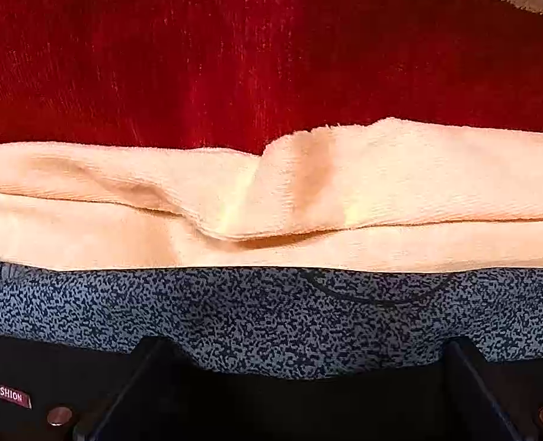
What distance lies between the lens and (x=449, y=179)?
0.365 feet

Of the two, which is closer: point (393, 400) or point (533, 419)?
point (533, 419)

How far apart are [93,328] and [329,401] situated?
0.098 m

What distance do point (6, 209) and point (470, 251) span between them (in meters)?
0.192

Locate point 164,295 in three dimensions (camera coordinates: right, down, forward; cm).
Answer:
(-4.0, 2.7, 12.9)

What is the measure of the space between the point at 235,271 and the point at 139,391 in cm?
5.3

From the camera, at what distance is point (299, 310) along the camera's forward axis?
0.124m

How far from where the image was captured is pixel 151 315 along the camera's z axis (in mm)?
130

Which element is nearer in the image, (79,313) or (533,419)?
(533,419)

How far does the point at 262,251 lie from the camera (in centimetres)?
12.5

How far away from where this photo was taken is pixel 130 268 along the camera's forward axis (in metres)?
0.130

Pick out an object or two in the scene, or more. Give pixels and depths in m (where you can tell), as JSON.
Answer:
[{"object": "black pants", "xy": [5, 367]}, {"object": "blue-grey speckled waistband", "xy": [302, 320], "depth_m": 0.124}]

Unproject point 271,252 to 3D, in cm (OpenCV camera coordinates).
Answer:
(0.0, 1.1, 12.5)

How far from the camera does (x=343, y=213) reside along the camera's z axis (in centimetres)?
11.9

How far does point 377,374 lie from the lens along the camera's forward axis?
12.0 centimetres

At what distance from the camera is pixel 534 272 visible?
4.37 inches

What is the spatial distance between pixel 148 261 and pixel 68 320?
5.0cm
